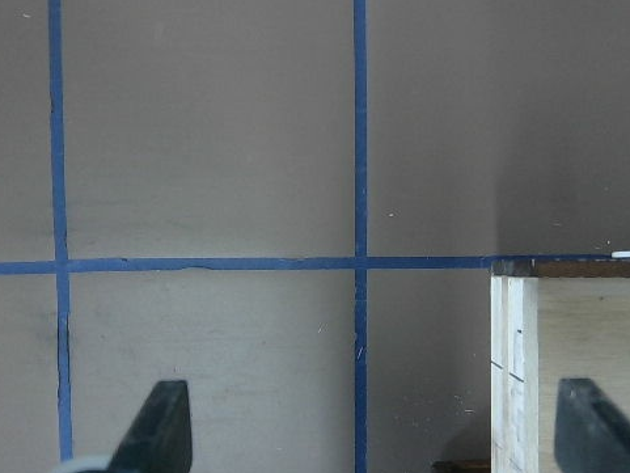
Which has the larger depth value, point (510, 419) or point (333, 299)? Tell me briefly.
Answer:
point (333, 299)
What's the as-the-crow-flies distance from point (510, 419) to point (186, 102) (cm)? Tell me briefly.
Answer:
32.8 cm
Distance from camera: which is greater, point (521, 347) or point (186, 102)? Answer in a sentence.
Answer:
Point (186, 102) sits farther back.
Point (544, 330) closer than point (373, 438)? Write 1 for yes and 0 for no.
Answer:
1
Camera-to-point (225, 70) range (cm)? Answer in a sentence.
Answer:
The depth is 48.2 cm.
